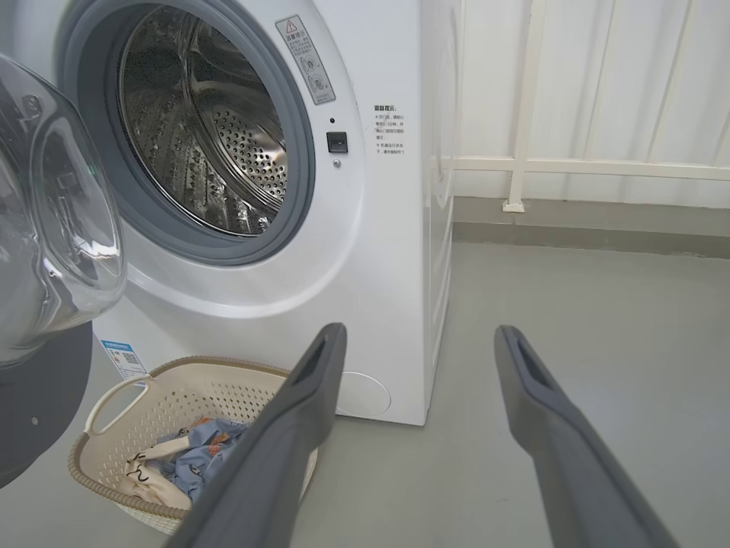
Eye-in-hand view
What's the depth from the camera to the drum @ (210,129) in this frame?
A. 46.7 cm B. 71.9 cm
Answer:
B
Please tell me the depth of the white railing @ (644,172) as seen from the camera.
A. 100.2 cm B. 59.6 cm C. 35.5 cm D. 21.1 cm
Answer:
A
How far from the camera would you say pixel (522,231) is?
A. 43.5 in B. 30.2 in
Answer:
A
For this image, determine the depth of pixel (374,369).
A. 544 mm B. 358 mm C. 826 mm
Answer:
A
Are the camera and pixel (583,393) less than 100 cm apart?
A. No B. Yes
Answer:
B
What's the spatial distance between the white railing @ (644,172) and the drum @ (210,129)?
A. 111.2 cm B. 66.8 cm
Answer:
A
